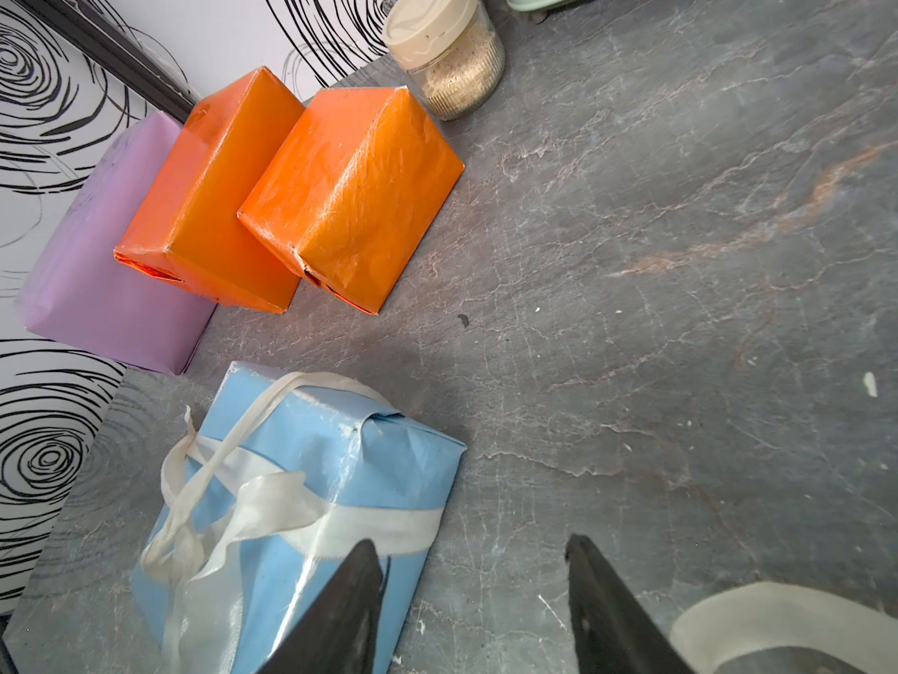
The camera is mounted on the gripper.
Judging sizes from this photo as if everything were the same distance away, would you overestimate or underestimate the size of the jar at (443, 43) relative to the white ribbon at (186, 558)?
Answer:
Underestimate.
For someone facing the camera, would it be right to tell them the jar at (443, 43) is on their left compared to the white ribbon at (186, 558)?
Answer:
Yes.
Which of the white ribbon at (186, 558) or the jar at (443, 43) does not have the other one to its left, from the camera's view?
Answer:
The white ribbon.
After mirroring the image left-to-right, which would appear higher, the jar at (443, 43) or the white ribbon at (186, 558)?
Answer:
The jar.
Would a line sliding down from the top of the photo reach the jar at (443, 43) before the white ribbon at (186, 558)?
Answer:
Yes.
